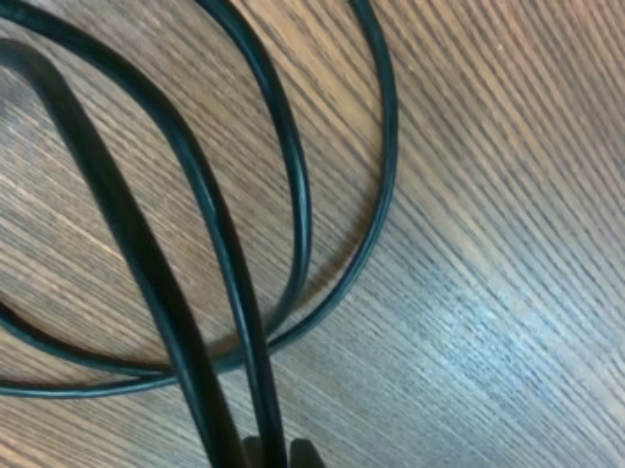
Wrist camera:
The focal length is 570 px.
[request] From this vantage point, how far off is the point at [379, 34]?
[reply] 12.4 cm
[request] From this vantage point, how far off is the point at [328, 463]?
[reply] 18.2 cm
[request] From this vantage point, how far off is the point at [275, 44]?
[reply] 12.3 cm
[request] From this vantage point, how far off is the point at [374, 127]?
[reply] 13.6 cm
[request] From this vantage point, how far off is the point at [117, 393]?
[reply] 15.0 cm
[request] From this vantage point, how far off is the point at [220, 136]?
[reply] 12.9 cm
